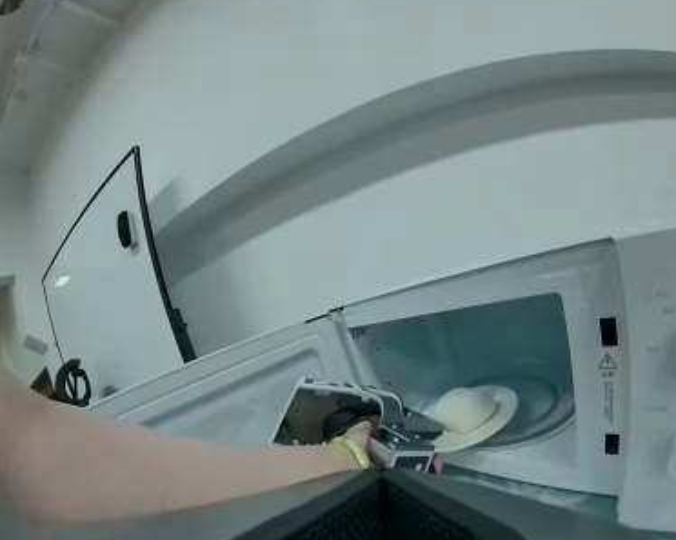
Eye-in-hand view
Query: Nearer to camera: pixel (513,235), or pixel (328,411)?
Result: pixel (328,411)
Query: What's the additional depth of pixel (395,340) compared with the plate seen at (502,410)? Don't guess: give "N/A" if it isn't shown.
Result: 17.0 cm
